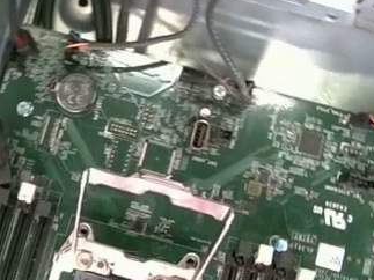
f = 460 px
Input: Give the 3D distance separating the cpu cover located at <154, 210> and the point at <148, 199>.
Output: 0.2 in
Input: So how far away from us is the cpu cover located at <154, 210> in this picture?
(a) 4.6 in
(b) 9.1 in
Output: b
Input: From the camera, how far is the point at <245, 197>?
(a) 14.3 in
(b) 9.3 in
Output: b
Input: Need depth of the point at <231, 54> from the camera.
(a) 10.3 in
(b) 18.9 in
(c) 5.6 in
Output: a
